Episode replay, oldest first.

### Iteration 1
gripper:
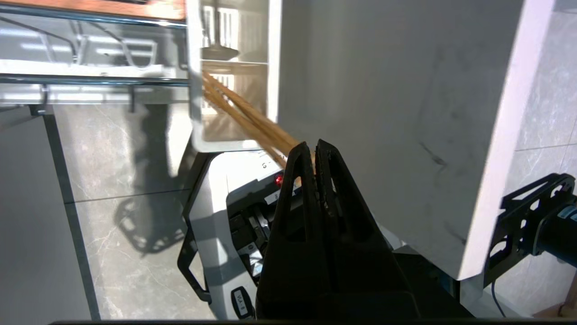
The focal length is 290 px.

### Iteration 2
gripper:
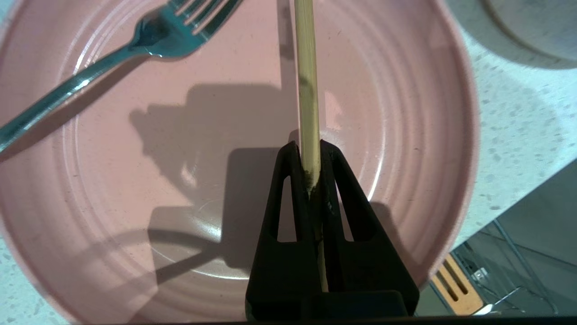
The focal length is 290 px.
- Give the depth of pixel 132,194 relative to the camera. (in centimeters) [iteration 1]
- Approximately 82.7 cm
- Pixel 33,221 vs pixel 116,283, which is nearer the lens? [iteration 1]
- Pixel 33,221
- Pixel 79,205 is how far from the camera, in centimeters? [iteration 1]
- Approximately 78.0 cm
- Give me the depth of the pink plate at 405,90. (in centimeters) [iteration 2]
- Approximately 14.6 cm
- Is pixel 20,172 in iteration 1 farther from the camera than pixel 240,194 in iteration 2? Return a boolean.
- True
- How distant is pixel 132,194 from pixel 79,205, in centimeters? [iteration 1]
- Approximately 13.1 cm
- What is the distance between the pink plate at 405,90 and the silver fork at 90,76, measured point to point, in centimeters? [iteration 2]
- Approximately 16.1 cm
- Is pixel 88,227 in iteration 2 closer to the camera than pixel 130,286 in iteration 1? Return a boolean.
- True
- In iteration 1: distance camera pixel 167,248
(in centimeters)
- Approximately 94.1 cm
